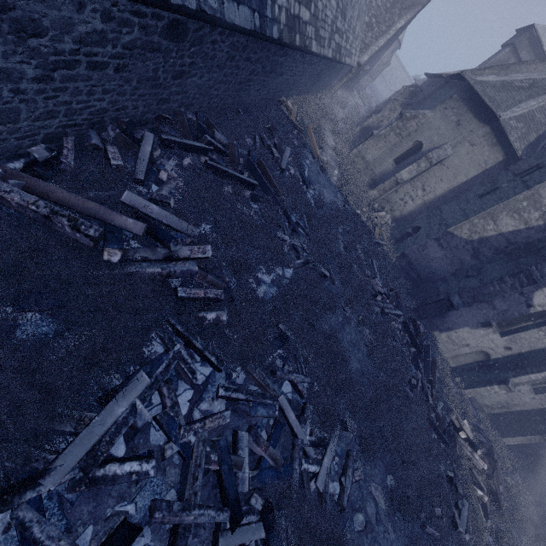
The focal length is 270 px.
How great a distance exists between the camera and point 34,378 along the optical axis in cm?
302

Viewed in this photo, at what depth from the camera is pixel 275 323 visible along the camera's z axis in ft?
21.0

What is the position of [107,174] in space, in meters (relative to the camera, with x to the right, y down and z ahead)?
(-2.78, -1.66, 4.59)

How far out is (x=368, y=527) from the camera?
5.77 m

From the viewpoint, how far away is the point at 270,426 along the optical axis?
509cm

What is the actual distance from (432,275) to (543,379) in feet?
21.0

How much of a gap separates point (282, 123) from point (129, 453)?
11.9m

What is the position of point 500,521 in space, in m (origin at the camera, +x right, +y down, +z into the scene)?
(8.30, 9.08, 9.97)

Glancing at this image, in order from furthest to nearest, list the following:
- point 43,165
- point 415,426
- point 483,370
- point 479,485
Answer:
point 483,370, point 479,485, point 415,426, point 43,165

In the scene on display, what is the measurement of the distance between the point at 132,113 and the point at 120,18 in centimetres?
200

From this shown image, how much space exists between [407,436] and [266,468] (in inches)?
226

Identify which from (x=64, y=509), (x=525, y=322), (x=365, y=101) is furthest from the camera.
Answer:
(x=365, y=101)

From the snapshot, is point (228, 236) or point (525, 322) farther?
point (525, 322)

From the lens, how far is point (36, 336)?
3.35m

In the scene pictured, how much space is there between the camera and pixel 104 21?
3.30 m

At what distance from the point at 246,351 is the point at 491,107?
1721cm

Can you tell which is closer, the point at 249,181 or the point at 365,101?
the point at 249,181

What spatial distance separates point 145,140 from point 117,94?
1094mm

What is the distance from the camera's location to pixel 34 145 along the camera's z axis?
4.10 metres

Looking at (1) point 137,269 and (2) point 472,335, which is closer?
(1) point 137,269

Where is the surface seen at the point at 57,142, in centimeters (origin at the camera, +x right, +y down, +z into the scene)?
(-349, -211, 442)

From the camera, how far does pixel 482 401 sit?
15828mm

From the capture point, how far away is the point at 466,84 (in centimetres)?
1543
